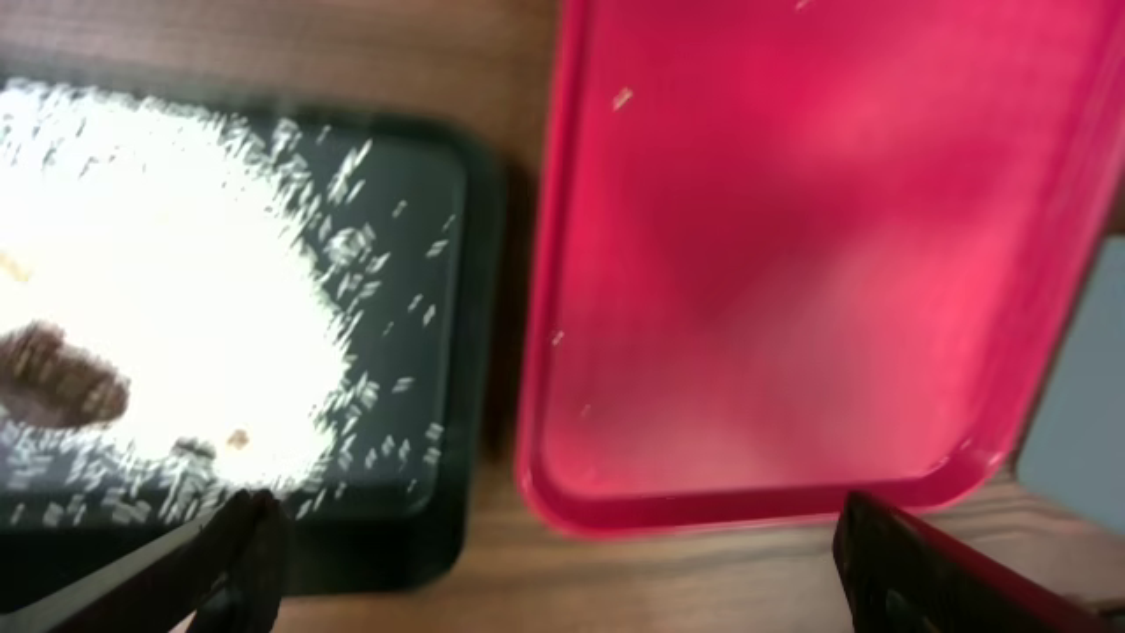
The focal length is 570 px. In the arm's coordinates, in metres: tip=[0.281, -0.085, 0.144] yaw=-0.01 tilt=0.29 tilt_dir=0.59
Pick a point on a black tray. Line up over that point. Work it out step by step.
Black tray: pixel (380, 538)
Spot straight below the gripper: (475, 295)
Error right in the image ≈ -0.046 m
Error up in the image ≈ -0.112 m
Image right, in the arm's axes = (cos(yaw), sin(yaw)) = (cos(-0.01), sin(-0.01)) = (1.000, -0.010)
Image up, in the arm's axes = (-sin(yaw), cos(yaw)) = (0.010, 1.000)
Move = error right × image right + error up × image up = -0.046 × (1.000, -0.010) + (-0.112) × (0.010, 1.000) = (-0.047, -0.112) m
Target = tip + move = (0.281, -0.085) + (-0.047, -0.112) = (0.234, -0.197) m
Length of the move = √((-0.047)² + (-0.112)²) = 0.121 m
Already lined up (within 0.02 m)? 0.121 ≥ 0.02, so no
